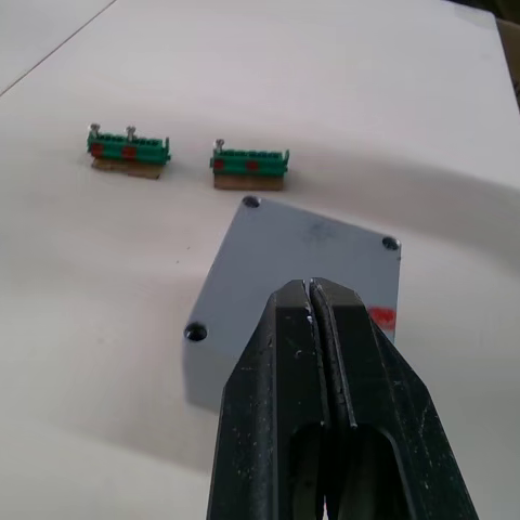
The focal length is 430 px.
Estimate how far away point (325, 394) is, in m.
0.062
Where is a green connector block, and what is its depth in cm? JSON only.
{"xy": [104, 145], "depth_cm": 25.0}
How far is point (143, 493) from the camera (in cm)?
15.5
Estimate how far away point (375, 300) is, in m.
0.163
